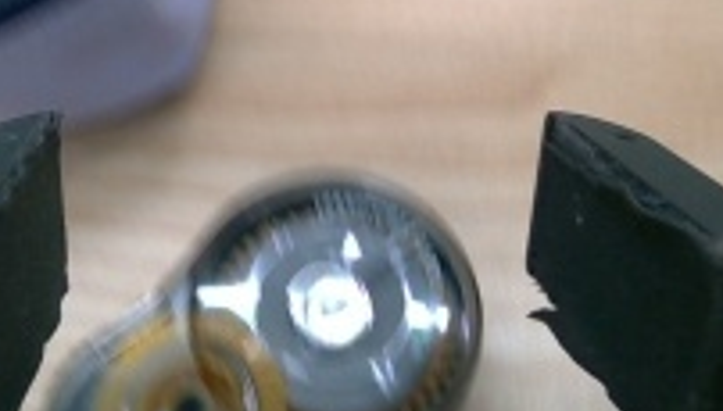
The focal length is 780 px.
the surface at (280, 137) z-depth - 0.159 m
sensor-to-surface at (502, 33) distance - 0.172 m
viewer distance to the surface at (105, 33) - 0.133 m
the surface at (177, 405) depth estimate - 0.121 m
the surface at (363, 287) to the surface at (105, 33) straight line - 0.063 m
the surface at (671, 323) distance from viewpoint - 0.080 m
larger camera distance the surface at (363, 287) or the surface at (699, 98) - the surface at (699, 98)
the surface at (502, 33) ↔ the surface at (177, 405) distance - 0.104 m
